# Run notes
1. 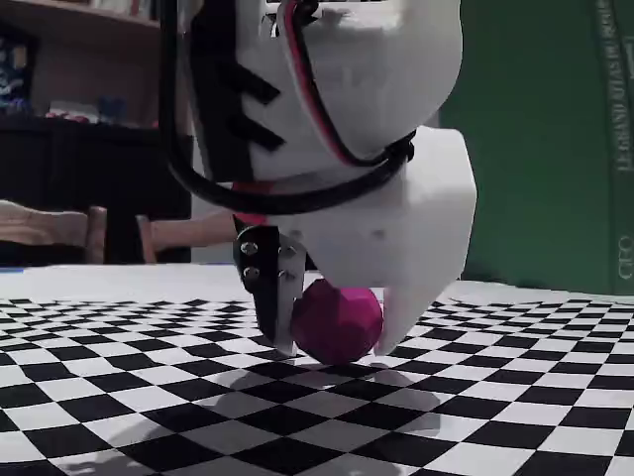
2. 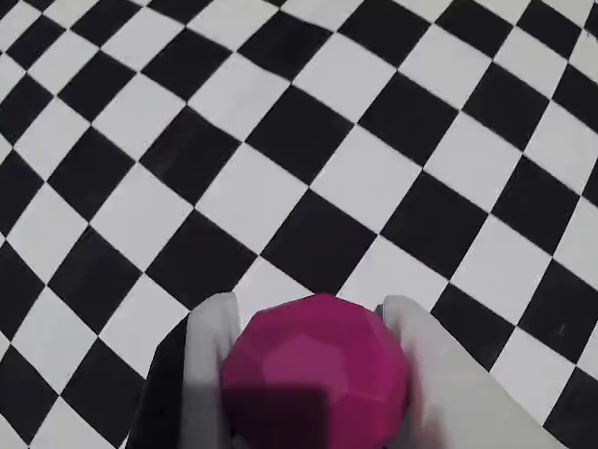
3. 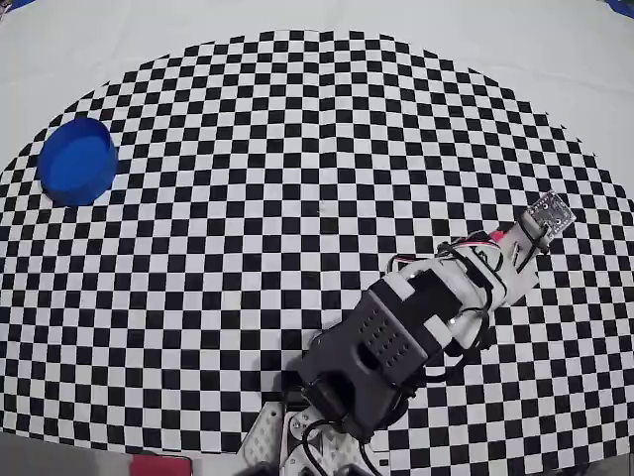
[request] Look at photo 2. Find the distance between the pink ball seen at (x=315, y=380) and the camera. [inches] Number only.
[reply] 3.2
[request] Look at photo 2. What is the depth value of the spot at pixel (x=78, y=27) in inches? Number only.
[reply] 5.7
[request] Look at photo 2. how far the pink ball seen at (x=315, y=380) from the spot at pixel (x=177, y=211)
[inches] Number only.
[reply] 2.4
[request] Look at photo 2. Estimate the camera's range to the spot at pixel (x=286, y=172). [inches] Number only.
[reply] 5.0
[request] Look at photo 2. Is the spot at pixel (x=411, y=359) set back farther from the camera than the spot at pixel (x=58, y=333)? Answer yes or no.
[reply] no
